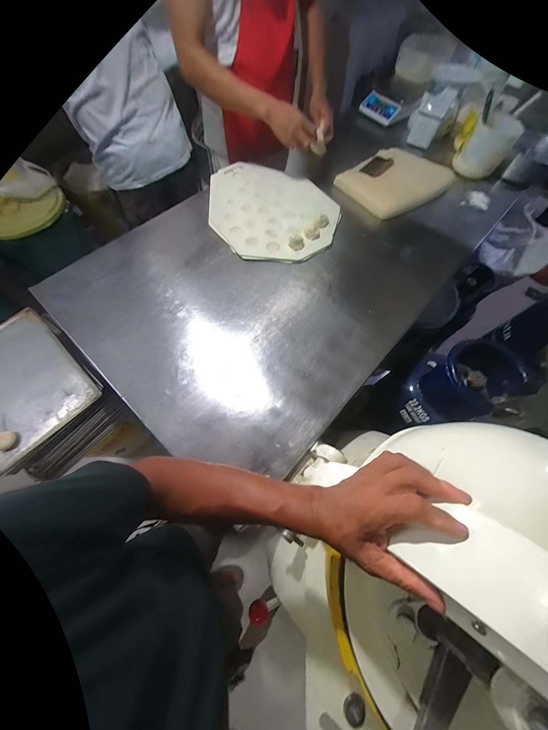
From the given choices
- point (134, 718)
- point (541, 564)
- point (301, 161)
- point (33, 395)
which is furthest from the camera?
point (301, 161)

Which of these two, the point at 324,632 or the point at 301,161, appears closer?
the point at 324,632

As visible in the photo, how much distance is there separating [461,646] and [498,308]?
2.196m

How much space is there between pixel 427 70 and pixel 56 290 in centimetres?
171.9

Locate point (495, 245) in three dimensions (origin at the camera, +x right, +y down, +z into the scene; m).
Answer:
(1.136, -0.614, 1.265)

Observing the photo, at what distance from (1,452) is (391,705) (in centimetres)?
97.9

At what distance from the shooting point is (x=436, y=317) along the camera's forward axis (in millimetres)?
1023

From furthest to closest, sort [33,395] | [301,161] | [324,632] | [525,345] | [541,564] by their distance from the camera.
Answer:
[525,345] > [301,161] > [33,395] > [324,632] > [541,564]

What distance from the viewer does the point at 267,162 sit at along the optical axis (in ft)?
3.282

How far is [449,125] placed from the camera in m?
1.020

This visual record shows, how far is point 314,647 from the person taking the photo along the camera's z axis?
0.445 m

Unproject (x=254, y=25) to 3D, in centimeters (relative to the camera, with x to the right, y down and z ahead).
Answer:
(-5.4, -95.4, 69.3)

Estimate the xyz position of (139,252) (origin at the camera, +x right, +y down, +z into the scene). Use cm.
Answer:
(-42.6, -35.4, 77.8)

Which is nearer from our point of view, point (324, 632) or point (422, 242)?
point (324, 632)

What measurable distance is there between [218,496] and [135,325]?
1.696ft

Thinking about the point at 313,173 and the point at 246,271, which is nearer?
the point at 246,271

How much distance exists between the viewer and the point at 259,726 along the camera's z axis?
2.949 feet

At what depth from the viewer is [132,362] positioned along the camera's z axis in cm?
61.7

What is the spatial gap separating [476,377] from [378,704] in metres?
0.676

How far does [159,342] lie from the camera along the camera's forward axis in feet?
2.063

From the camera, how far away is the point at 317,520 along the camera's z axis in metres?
0.282

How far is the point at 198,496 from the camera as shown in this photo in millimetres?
307

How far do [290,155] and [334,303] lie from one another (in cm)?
69.3
